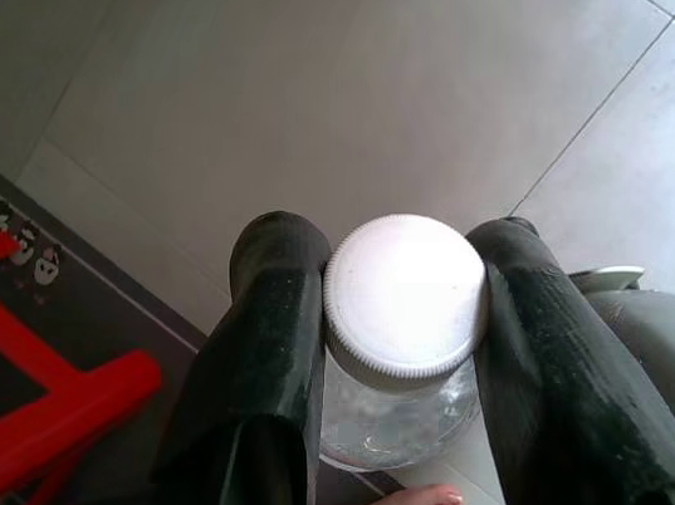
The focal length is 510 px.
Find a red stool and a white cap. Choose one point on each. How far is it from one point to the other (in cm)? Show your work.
Red stool: pixel (69, 413), depth ≈ 62.0 cm
White cap: pixel (404, 279), depth ≈ 7.9 cm
Gap in the image plane ≈ 43.0 cm
Depth gap = 62.0 − 7.9 = 54.1 cm
Distance = √(gap in the image plane² + depth gap²) = √(43.0² + 54.1²) = 69.1 cm
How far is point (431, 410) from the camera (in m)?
0.10
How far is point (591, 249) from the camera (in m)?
0.61
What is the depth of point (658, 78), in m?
0.58
